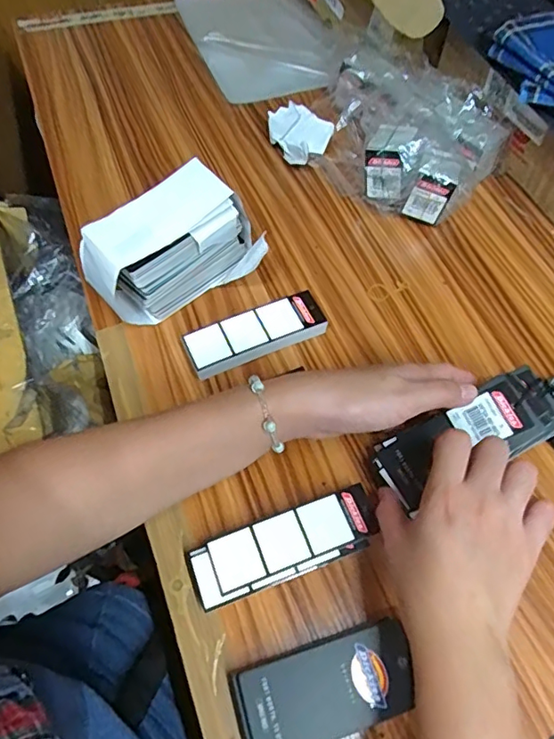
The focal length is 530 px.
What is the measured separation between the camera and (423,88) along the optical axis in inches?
21.52

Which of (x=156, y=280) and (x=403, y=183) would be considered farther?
(x=403, y=183)

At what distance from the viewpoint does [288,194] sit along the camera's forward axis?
56.8cm

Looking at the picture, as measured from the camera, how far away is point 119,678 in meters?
0.412

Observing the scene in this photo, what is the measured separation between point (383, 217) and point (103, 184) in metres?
0.310

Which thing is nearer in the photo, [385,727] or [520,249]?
[385,727]

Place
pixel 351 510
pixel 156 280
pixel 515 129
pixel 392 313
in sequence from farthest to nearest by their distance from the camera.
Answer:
pixel 515 129
pixel 392 313
pixel 156 280
pixel 351 510

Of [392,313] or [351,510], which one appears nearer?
[351,510]

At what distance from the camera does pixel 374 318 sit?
49.6 centimetres

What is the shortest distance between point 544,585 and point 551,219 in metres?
0.372

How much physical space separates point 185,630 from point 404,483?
0.598 feet

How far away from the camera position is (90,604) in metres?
0.483

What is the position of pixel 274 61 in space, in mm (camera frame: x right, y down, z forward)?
(-3, -393, 676)

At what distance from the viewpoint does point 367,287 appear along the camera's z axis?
50.7 cm

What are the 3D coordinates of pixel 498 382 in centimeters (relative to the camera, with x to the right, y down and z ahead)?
(15.9, 0.9, 38.1)

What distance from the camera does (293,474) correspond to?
16.26 inches

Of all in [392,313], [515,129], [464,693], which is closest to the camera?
[464,693]

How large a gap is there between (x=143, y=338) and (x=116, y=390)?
0.166ft

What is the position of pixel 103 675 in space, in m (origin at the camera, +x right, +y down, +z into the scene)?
(-0.135, 0.238, 0.412)

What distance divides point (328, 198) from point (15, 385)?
358 mm

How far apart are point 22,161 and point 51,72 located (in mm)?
535

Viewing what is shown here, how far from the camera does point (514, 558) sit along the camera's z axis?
0.987 ft

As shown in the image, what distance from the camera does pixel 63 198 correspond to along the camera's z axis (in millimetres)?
568
